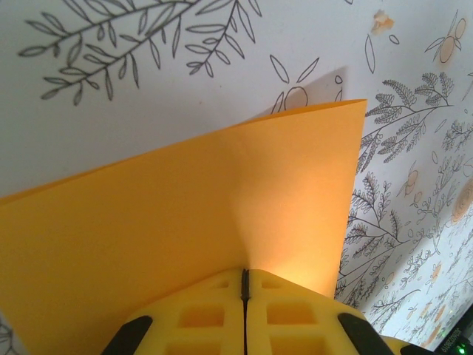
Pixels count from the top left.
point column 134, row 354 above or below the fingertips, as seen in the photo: Below.
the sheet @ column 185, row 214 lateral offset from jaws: Left 1.5 cm.
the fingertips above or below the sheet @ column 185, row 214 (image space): Below.
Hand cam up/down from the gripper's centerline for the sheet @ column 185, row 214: Up.
